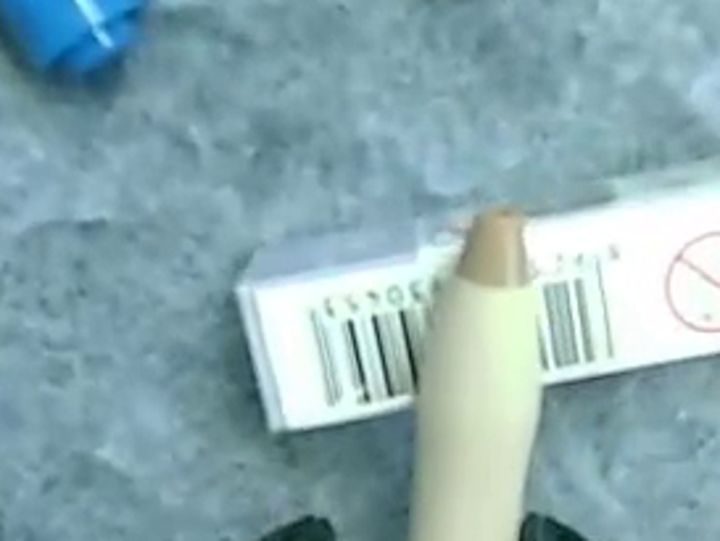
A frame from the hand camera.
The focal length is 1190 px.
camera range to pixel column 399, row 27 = 12 centimeters
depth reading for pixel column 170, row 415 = 13 centimeters
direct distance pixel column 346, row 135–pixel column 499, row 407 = 3 centimeters
